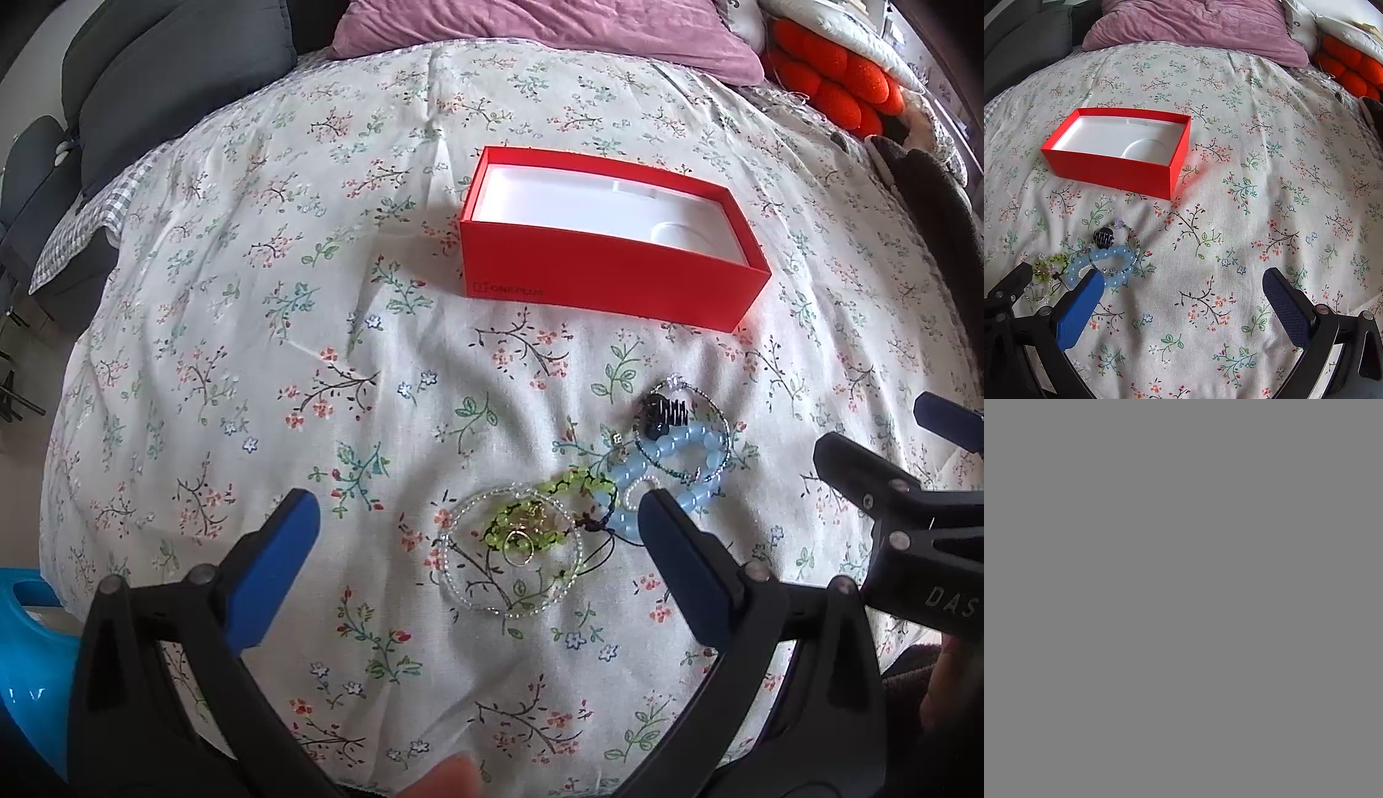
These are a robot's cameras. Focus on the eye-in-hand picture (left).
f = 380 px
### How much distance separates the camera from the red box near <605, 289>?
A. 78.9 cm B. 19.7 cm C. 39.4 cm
B

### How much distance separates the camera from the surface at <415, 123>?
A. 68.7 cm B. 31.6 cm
B

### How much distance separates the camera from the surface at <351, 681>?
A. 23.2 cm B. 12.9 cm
B

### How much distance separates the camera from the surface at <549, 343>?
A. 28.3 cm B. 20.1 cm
B

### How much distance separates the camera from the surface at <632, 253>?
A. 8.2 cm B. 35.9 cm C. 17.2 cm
C

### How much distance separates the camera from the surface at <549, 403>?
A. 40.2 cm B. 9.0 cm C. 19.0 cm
C

